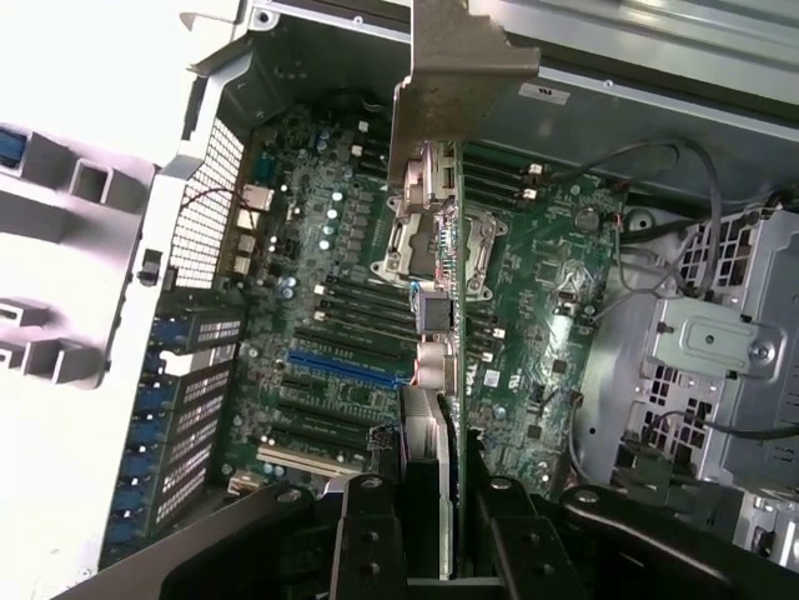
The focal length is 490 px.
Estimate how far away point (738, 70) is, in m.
0.435
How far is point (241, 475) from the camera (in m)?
0.401
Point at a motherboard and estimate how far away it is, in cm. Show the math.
Location: (328, 261)
Edge pixels: (238, 287), (585, 360)
Span in pixels = √((585 - 238)² + (360 - 287)²) = 355 px
Real span ≈ 29.4 cm
Depth = focal length × real span / span in pixels = 490 × 29.4 / 355 = 40.6 cm
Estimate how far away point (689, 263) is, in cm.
40.6
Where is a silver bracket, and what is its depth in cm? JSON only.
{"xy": [465, 63], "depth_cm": 9.8}
